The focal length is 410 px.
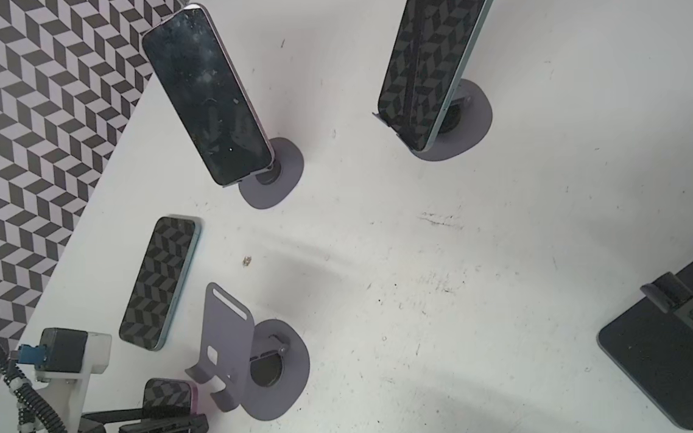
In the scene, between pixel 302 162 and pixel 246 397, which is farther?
pixel 302 162

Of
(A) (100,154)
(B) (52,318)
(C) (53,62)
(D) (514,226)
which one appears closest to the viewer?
(D) (514,226)

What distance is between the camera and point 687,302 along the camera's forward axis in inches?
9.51

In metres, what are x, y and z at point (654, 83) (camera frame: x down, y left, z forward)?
(-0.098, -0.239, 0.370)

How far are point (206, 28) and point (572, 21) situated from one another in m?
0.332

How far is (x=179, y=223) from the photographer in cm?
47.0

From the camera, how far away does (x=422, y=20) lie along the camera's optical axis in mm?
324

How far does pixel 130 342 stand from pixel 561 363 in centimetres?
42.4

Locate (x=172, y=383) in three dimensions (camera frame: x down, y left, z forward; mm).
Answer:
(159, 176, 383)

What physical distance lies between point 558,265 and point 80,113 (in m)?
0.651

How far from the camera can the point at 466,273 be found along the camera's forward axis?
35.6 cm

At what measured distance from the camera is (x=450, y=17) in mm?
309

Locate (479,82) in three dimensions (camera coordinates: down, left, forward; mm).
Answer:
(-118, -123, 421)

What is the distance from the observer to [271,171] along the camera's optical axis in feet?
1.497

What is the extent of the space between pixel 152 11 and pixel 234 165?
44.2cm

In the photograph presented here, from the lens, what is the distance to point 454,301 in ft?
1.148

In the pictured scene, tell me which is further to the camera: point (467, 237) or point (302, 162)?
point (302, 162)

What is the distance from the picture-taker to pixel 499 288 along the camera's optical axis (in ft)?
1.127

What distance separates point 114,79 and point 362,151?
0.464m

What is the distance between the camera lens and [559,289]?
33.1 cm

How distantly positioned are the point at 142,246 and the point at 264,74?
262mm

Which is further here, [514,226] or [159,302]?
[159,302]

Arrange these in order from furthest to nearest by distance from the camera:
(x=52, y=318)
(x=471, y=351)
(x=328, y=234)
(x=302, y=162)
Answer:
(x=52, y=318) > (x=302, y=162) > (x=328, y=234) > (x=471, y=351)
